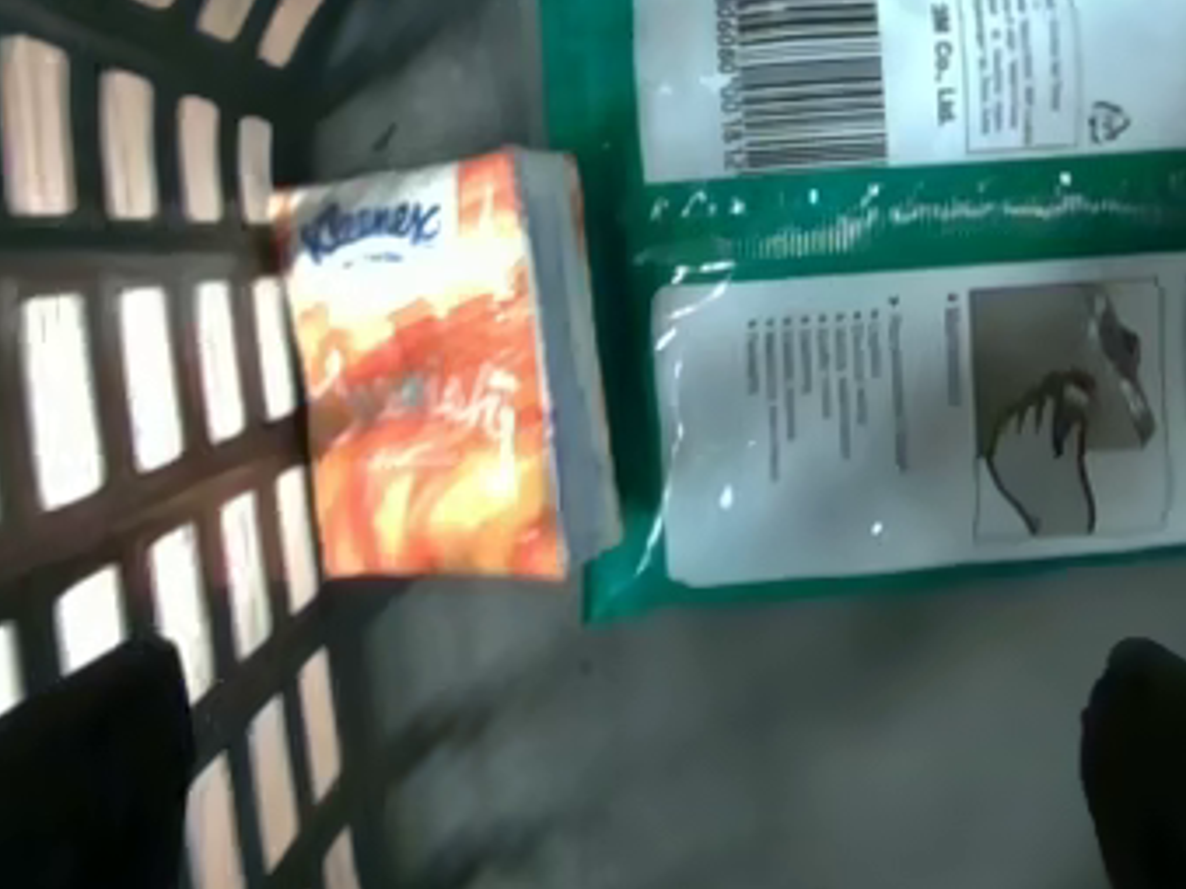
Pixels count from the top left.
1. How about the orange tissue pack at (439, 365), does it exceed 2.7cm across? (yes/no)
Yes.
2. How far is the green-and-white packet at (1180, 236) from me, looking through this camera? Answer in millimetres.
About 225mm.
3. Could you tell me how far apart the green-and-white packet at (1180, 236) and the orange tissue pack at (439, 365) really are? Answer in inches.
About 6in.
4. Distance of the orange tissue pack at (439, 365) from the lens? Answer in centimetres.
About 20cm.
